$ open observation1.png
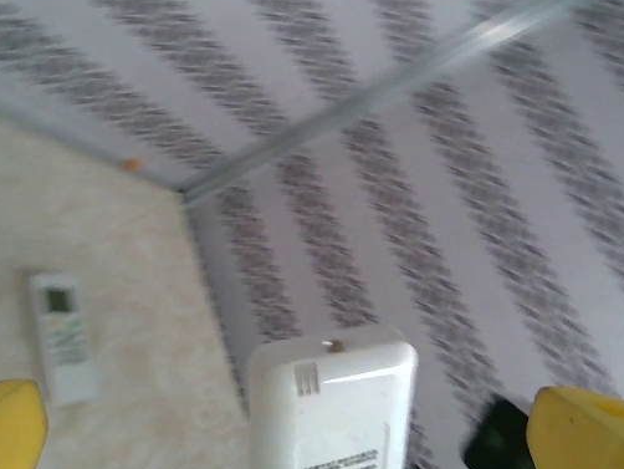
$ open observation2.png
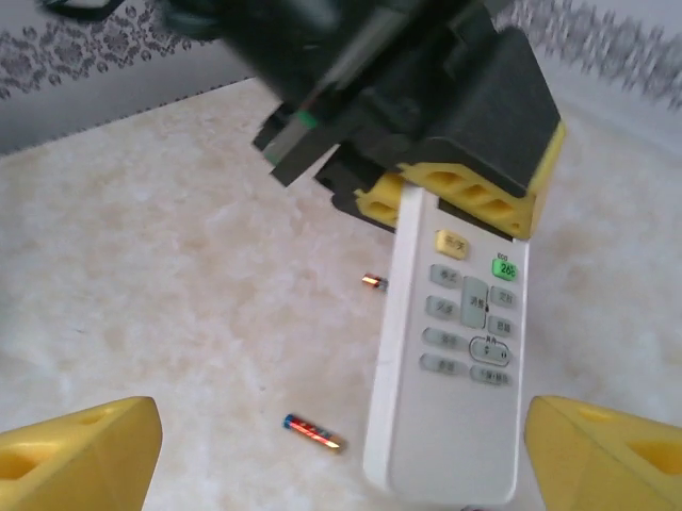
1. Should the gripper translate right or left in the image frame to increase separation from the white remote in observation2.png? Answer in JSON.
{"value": "left"}
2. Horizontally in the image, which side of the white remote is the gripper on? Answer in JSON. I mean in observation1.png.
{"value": "right"}
